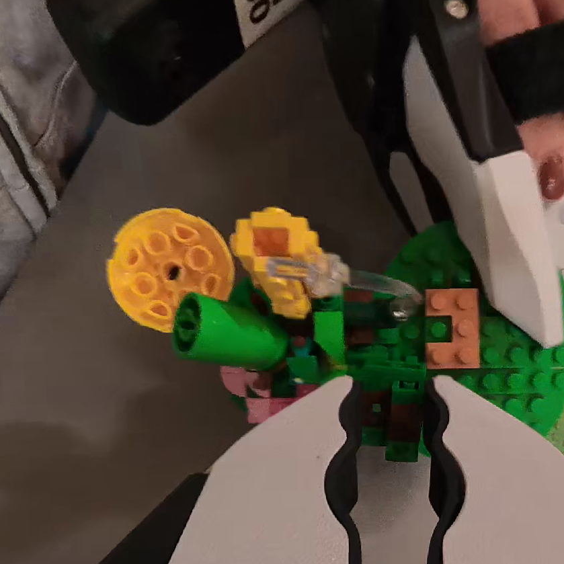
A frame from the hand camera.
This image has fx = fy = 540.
(1) If I'm looking through this camera, how far away is the point at [86, 165]?
Solution: I'd say 271 mm.
(2) If I'm looking through this camera, how far away is the point at [250, 365]?
Solution: I'd say 145 mm.
(3) If I'm looking through this camera, how far away is the point at [253, 288]?
Solution: I'd say 162 mm.
(4) If I'm looking through this camera, how far away is the point at [191, 480]?
Solution: I'd say 93 mm.
(5) If I'm looking through this camera, how far away is the point at [66, 31]?
Solution: I'd say 193 mm.
